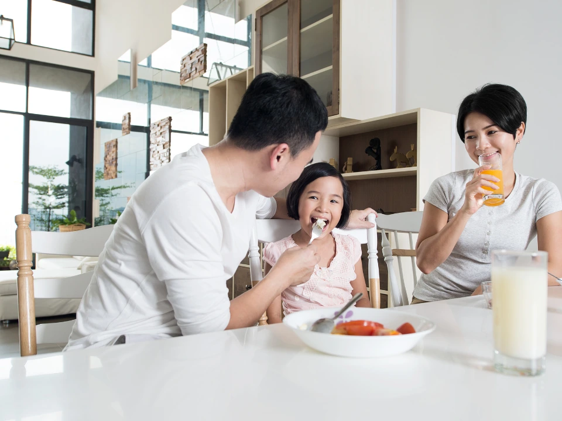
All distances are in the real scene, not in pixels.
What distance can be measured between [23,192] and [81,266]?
3257mm

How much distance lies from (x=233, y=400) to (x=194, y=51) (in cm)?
473

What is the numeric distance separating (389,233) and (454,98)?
0.88m

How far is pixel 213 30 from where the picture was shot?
4.46m

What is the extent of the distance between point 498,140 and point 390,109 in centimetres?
162

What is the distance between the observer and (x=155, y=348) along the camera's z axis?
2.16ft

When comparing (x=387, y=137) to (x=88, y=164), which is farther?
(x=88, y=164)

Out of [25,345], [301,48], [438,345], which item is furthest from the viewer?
[301,48]

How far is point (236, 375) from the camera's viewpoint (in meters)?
0.55

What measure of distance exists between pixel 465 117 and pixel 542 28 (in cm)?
116

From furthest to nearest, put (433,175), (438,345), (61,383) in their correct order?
(433,175) → (438,345) → (61,383)

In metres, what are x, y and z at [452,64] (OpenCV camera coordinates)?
(0.99, -0.84, 2.72)

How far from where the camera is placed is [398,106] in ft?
10.0

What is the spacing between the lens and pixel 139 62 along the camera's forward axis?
20.2 ft

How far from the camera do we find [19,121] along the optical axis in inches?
286

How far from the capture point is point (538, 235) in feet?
5.02

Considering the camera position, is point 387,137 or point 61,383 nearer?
point 61,383

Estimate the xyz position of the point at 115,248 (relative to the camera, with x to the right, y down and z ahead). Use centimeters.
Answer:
(-34, 8, 96)

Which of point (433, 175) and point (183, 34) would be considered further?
point (183, 34)

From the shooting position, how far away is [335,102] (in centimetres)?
290

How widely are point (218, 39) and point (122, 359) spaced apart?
4.20 m

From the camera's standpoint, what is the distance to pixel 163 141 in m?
5.35

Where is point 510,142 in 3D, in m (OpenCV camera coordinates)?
(0.75, -0.22, 1.54)
